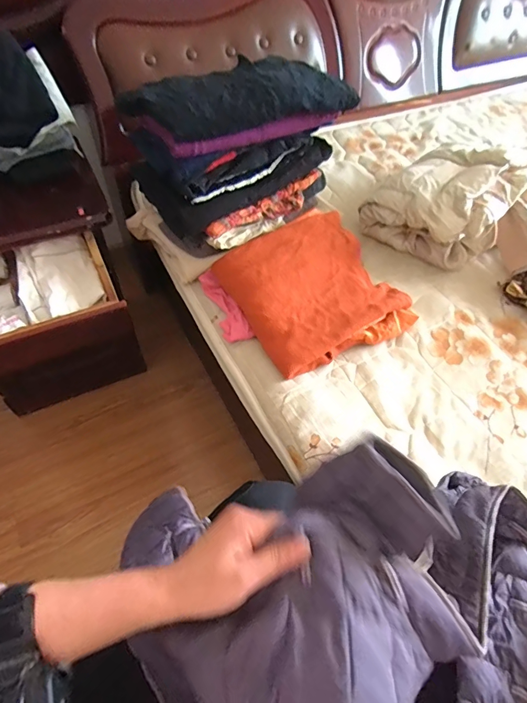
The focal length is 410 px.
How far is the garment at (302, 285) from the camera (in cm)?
77.8
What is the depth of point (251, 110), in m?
0.686
